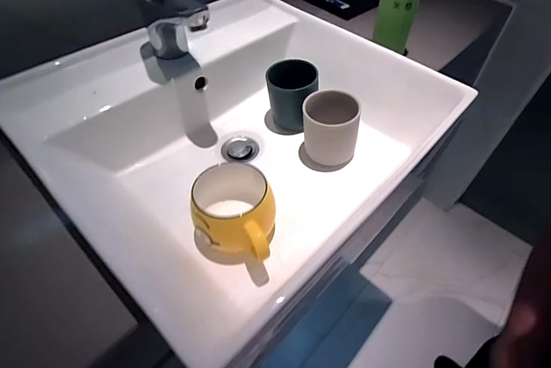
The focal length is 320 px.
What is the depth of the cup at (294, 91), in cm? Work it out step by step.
Opposite edges: (291, 59), (291, 132)
True span ≈ 12.1 cm
Span in the image = 132 − 59 = 73 px
Distance from the camera = focal length × true span / span in the image = 320 × 12.1 / 73 = 53.0 cm
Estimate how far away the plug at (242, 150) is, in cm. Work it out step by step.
Opposite edges: (220, 149), (259, 149)
True span ≈ 6.4 cm
Span in the image = 259 − 220 = 39 px
Distance from the camera = focal length × true span / span in the image = 320 × 6.4 / 39 = 52.5 cm
